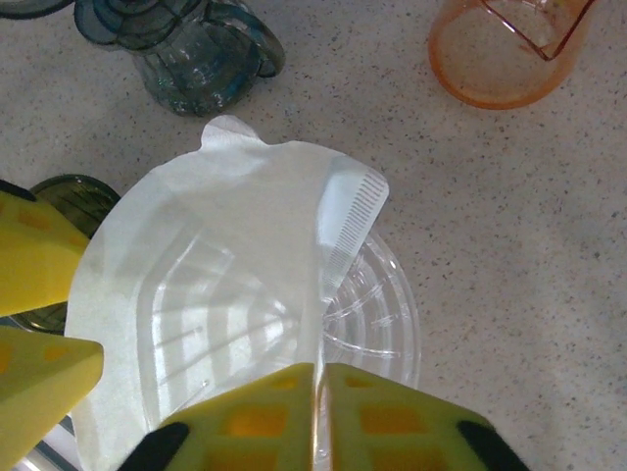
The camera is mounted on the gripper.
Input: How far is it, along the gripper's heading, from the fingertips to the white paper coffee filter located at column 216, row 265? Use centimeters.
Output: 6.3 centimeters.
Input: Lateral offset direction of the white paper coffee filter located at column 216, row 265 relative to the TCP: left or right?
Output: Left.
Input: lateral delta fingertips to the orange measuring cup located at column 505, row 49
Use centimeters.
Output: Right: 14.4 centimeters.
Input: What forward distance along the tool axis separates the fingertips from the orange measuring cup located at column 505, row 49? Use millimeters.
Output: 261 millimeters.
